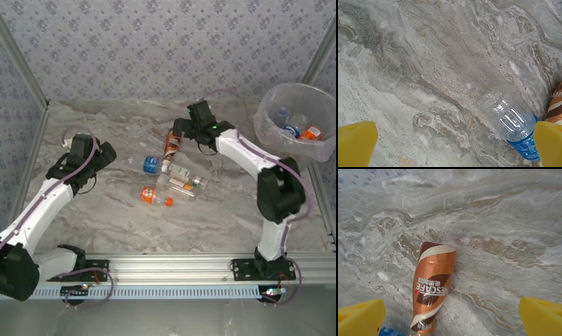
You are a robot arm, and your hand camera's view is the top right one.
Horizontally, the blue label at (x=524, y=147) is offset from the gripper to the right.
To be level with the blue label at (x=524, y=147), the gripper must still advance 97 mm.
